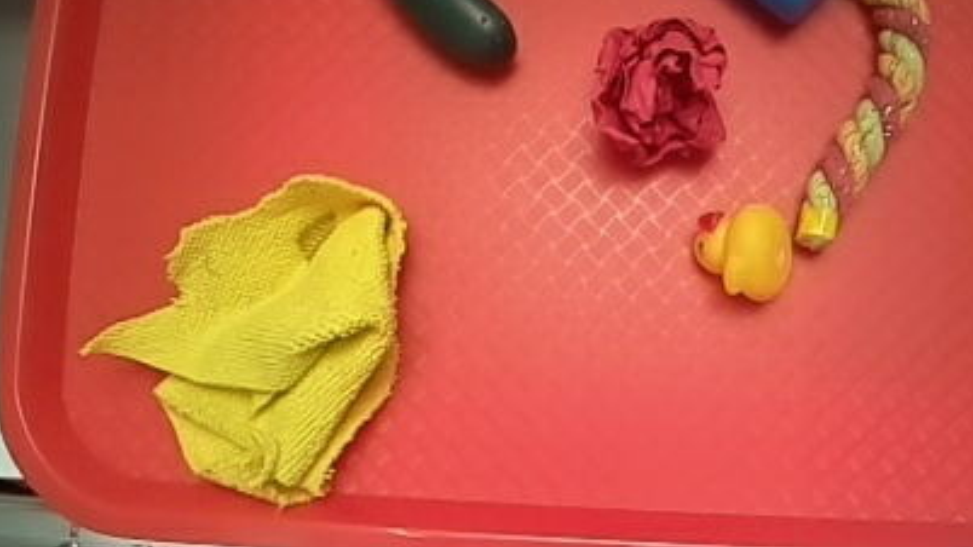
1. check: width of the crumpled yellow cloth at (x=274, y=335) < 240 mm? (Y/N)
Y
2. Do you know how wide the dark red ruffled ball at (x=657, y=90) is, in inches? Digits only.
1.6
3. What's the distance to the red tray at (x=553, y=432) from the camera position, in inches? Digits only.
11.0
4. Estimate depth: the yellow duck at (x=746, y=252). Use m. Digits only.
0.257
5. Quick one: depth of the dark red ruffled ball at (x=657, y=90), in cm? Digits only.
24.7
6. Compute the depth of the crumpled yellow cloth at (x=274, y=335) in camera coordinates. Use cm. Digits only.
25.7
